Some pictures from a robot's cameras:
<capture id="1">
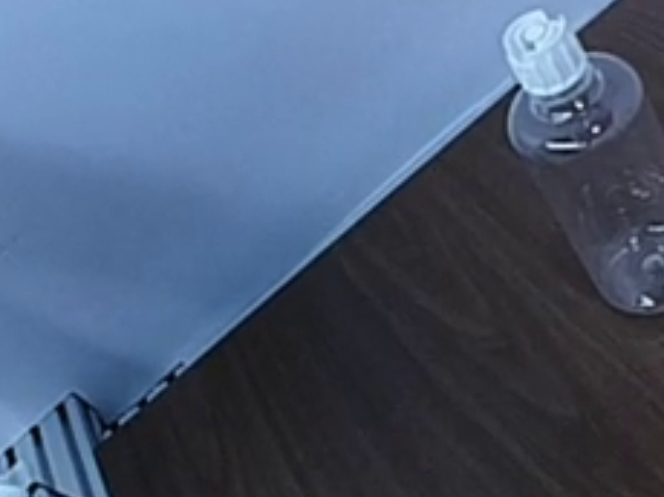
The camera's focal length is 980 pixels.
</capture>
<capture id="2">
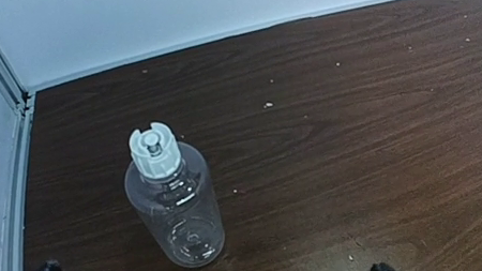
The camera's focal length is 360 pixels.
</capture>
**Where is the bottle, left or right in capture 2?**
Left

